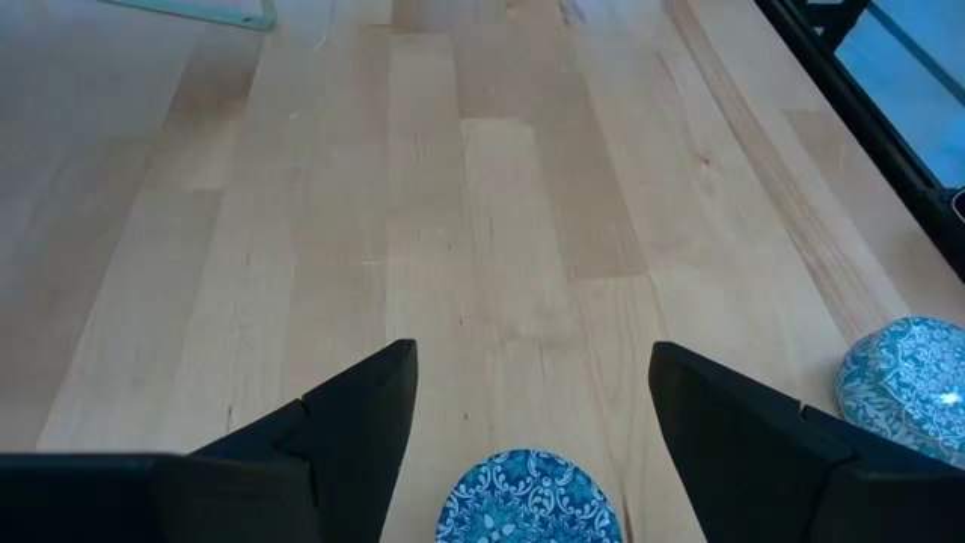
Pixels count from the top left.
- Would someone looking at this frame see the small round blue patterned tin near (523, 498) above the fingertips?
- No.
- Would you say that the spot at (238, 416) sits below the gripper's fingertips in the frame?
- Yes.
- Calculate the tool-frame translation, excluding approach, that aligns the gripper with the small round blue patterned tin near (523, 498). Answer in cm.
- 0.2 centimeters right and 7.3 centimeters down.
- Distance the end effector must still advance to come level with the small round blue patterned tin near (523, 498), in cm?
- Approximately 3.5 centimeters.
